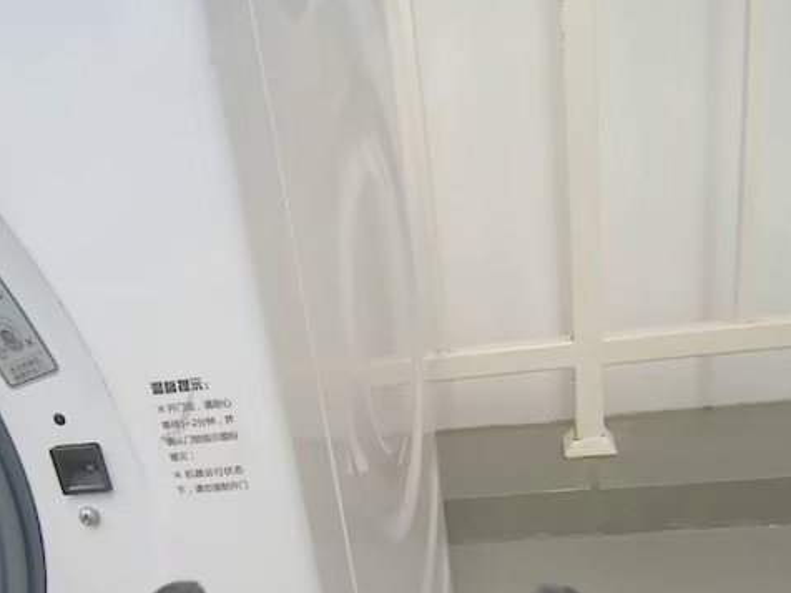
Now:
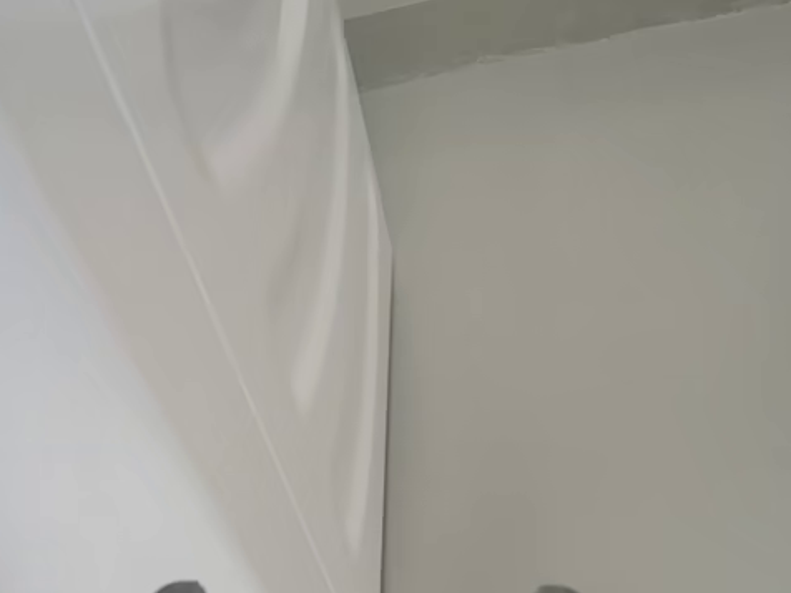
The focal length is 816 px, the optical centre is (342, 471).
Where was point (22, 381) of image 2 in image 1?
out of view
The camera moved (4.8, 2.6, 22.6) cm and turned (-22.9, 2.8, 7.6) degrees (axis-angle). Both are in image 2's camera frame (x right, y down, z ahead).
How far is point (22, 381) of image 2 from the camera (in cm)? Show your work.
Match in image 1: out of view, so can't triangulate
Depth by eye ≈ 16.5 cm
